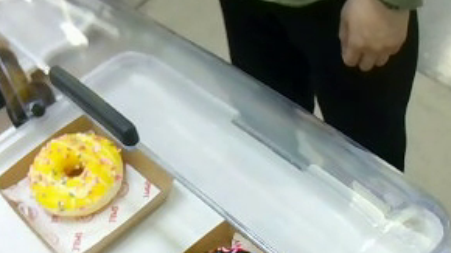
Q: Would the left arm have the shorter reach to the yellow donut, if arms stood at the photo's left and right edges?
A. yes B. no
A: A
Q: For a person standing where the camera is and facing the same way, which hand, left or right, is nearer to the yellow donut?
A. left B. right
A: A
